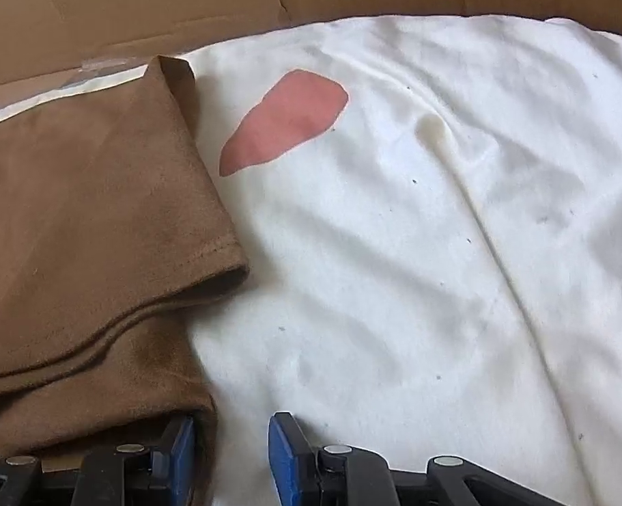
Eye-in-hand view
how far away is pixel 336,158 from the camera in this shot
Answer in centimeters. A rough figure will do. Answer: 21cm
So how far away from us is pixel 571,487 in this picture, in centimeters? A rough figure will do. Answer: 12cm
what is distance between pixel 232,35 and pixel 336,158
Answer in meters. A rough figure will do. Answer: 0.17m
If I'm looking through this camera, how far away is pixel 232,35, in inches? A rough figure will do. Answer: 13in
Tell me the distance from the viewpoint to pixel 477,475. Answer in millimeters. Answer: 81mm
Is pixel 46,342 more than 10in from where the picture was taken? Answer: Nope
